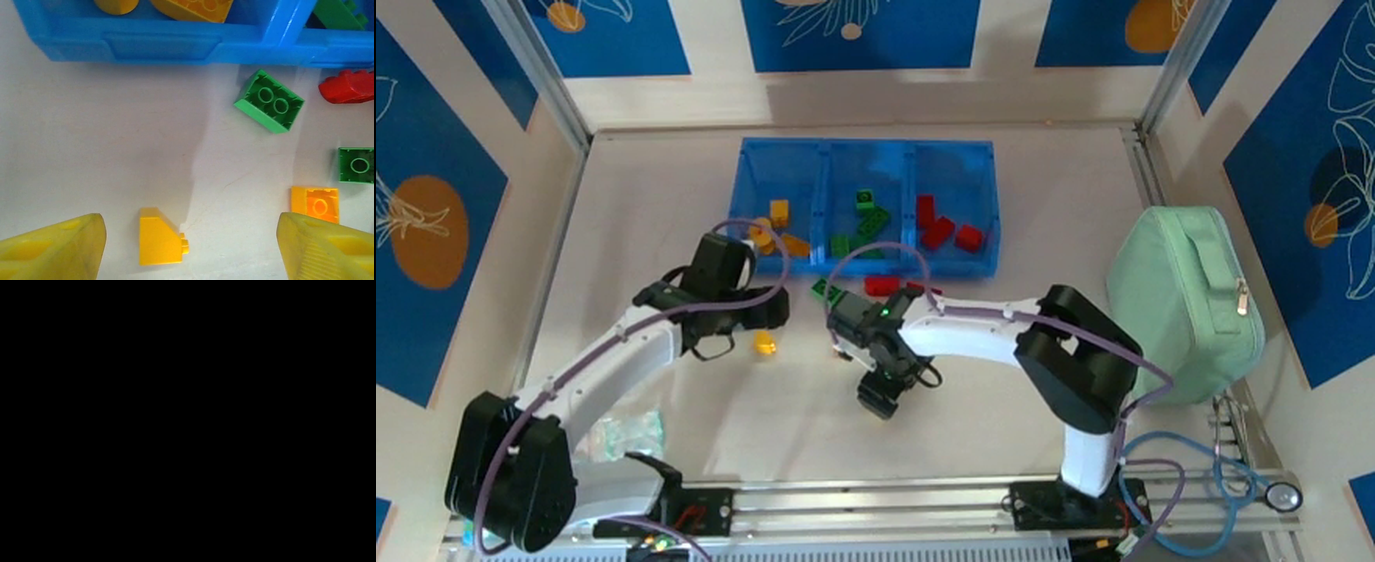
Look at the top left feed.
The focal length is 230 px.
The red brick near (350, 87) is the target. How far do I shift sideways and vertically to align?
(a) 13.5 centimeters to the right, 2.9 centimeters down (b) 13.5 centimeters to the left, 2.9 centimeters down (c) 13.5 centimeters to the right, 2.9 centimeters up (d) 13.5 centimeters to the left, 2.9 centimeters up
c
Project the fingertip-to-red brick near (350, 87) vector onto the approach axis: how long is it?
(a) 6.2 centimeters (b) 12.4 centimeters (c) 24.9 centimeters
b
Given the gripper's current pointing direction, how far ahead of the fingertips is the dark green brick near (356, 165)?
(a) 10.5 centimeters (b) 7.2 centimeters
a
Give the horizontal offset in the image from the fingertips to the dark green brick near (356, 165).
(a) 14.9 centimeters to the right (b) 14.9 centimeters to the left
a
